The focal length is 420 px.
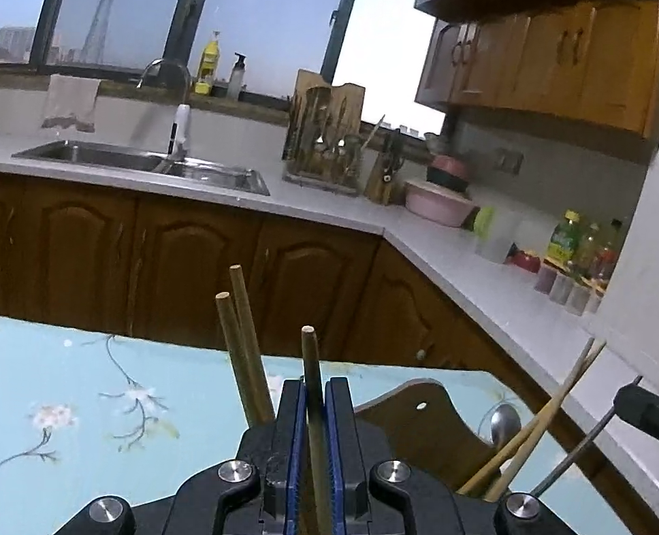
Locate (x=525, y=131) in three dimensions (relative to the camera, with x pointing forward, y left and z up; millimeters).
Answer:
(1417, -745, 521)

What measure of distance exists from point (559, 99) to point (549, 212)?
0.465 metres

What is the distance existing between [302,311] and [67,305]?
2.440ft

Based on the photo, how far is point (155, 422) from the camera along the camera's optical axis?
0.356m

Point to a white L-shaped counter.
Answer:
(465, 274)

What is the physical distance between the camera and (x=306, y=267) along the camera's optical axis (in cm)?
125.7

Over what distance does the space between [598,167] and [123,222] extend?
4.736ft

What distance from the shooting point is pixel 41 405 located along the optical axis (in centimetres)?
31.7

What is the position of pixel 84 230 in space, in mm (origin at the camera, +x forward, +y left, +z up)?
(1043, 691, 111)

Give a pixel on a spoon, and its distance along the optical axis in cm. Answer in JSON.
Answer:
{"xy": [502, 422], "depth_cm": 23.9}

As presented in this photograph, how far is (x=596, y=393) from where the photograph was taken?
55.0 cm

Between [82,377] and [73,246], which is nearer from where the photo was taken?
[82,377]

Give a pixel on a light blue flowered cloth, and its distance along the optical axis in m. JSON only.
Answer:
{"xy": [25, 415], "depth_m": 0.296}

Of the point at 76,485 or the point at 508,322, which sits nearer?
the point at 76,485

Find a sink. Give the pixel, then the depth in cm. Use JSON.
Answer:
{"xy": [138, 158], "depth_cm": 135.0}

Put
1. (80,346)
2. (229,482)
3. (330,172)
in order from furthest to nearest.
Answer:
(330,172), (80,346), (229,482)

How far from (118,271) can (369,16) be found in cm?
152.5

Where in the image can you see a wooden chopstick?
(308,362)

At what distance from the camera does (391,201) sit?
1.736 meters

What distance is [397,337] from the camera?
108.1 centimetres

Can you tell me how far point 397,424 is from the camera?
21.4 cm

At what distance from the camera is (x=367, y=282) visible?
1320mm
